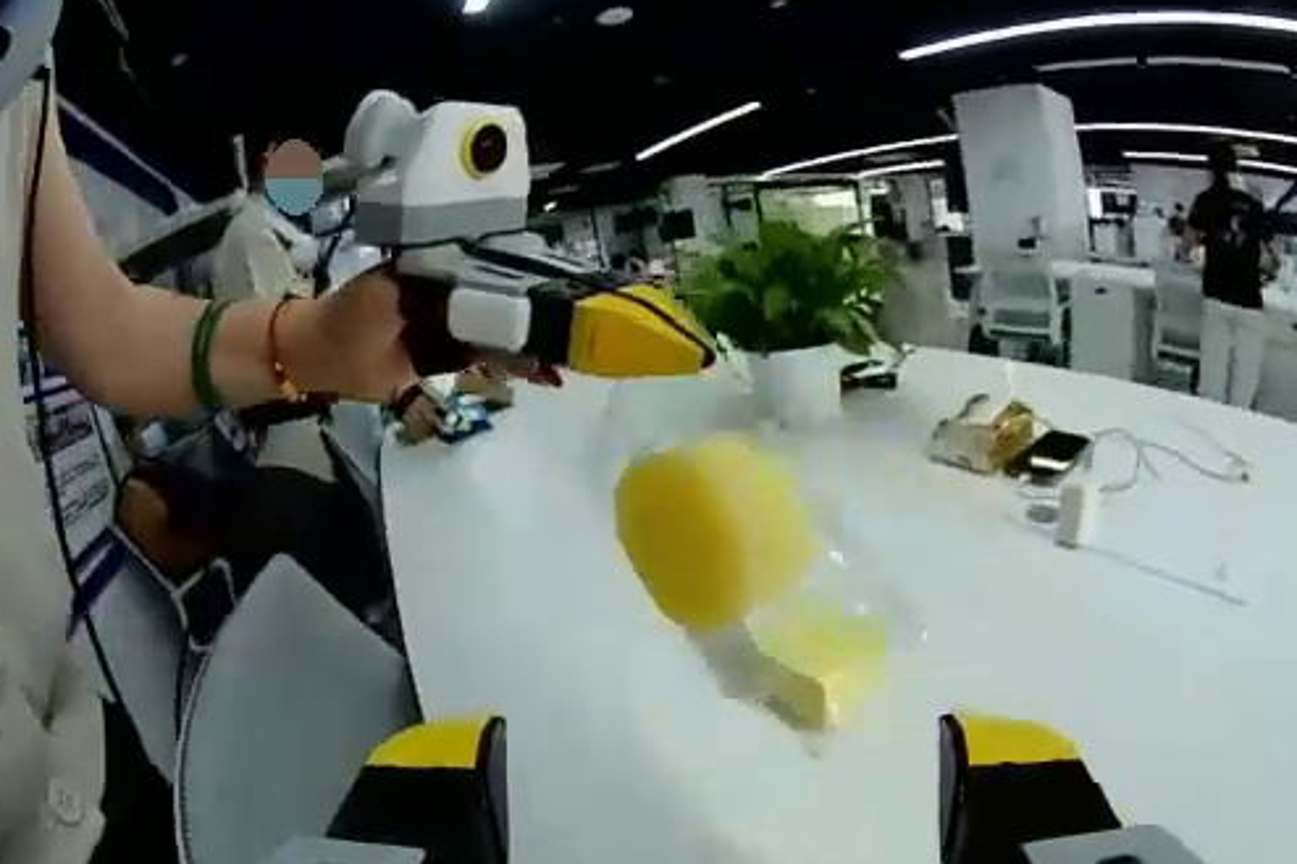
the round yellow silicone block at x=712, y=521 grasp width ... 7.6 cm
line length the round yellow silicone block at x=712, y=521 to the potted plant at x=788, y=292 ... 60.1 cm
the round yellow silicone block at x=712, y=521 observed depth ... 20.7 cm
